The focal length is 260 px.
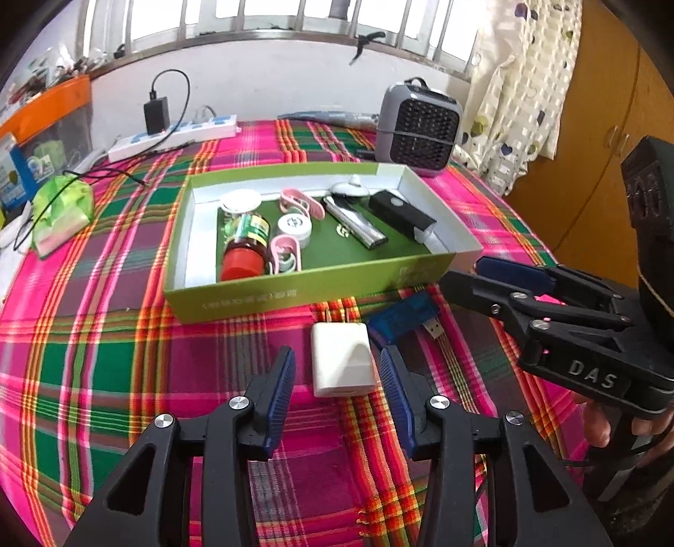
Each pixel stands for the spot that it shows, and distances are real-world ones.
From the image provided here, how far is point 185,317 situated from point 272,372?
85 mm

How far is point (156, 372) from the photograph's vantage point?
126 mm

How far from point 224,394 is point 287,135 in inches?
16.32

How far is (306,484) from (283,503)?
1.7cm

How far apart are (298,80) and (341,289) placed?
0.595 m

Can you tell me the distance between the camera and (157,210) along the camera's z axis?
217 millimetres

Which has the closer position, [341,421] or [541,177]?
[341,421]

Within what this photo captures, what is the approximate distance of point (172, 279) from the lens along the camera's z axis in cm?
14.1

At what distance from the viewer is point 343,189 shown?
237mm

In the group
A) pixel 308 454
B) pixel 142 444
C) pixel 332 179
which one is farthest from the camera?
pixel 332 179

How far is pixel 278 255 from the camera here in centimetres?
17.9

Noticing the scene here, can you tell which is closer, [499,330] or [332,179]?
[499,330]

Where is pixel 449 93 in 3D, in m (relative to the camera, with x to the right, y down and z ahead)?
(0.358, -0.609, 0.591)

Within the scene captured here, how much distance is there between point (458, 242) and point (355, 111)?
0.571 metres

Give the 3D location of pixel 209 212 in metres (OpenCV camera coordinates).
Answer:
(-0.121, -0.071, 0.221)

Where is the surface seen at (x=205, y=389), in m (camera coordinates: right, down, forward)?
(-0.075, 0.059, 0.127)

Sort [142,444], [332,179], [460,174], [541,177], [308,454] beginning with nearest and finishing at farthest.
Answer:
[142,444]
[308,454]
[332,179]
[460,174]
[541,177]

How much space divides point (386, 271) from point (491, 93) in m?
0.663

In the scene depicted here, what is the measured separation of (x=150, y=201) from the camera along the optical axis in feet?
0.737

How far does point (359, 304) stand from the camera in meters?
0.182

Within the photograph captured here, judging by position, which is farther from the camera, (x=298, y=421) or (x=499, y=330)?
(x=499, y=330)

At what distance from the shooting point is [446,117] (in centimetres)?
26.6

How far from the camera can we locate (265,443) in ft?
0.215
